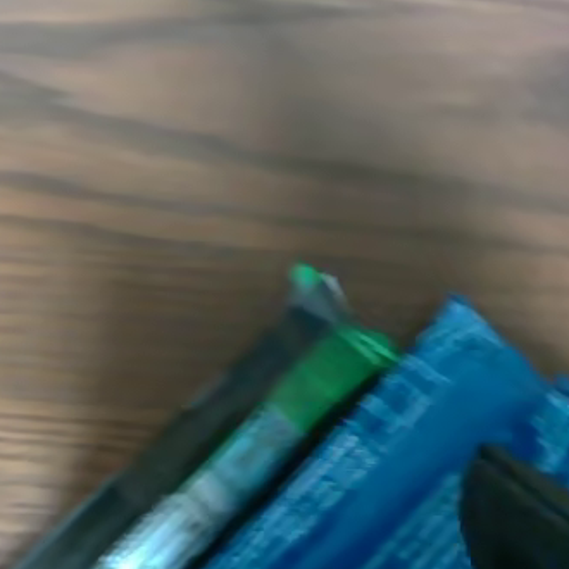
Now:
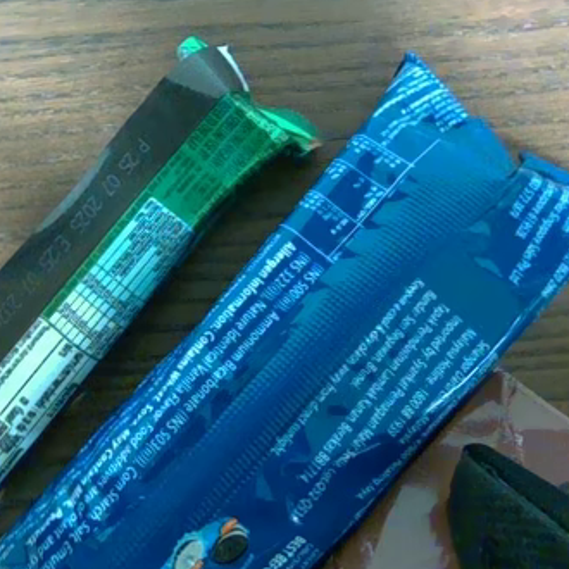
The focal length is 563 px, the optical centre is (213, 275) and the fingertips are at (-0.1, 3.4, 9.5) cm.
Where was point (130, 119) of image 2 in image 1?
[257, 333]
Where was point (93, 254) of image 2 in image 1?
[221, 449]
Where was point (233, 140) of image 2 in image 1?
[337, 361]
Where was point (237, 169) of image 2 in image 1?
[339, 384]
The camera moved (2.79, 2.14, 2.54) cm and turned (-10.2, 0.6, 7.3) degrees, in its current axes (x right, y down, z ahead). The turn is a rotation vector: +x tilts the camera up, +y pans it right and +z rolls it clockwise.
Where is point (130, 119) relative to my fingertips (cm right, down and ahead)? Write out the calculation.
In image 1: (257, 333)
Lens distortion: small
Without the rotation = (257, 333) rotated by (10.2, -0.6, -7.3) degrees = (252, 227)
Parallax in x = 252 - 130 = 122 px
Pixels from centre = 252 - 213 = 39 px
Depth = (focal length · move right - pixels from centre · move ahead) / parallax = (563 · 2.79 - 39 · 2.54) / 122 = (1570.77 - 99.06) / 122 = 1471.71 / 122 = 12.1 cm
Right of the camera = (x - centre x) · depth / focal length = (130 - 213) · 12.1 / 563 = -1.8 cm
Down from the camera = (y - centre y) · depth / focal length = (119 - 275) · 12.1 / 563 = -3.4 cm
Offset = (right, down, depth) - fingertips = (-1.8, -3.4, 12.1) - (-0.1, 3.4, 9.5) = (-1.7, -6.8, 2.6) cm
Between the fingers? no
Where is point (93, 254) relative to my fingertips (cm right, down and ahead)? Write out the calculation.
In image 1: (221, 449)
Lens distortion: small
Without the rotation = (221, 449) rotated by (10.2, -0.6, -7.3) degrees = (230, 342)
Parallax in x = 230 - 93 = 137 px
Pixels from centre = 230 - 213 = 17 px
Depth = (focal length · move right - pixels from centre · move ahead) / parallax = (563 · 2.79 - 17 · 2.54) / 137 = (1570.77 - 43.18) / 137 = 1527.59 / 137 = 11.2 cm
Right of the camera = (x - centre x) · depth / focal length = (93 - 213) · 11.2 / 563 = -2.4 cm
Down from the camera = (y - centre y) · depth / focal length = (254 - 275) · 11.2 / 563 = -0.4 cm
Offset = (right, down, depth) - fingertips = (-2.4, -0.4, 11.2) - (-0.1, 3.4, 9.5) = (-2.3, -3.8, 1.7) cm
Between the fingers? no
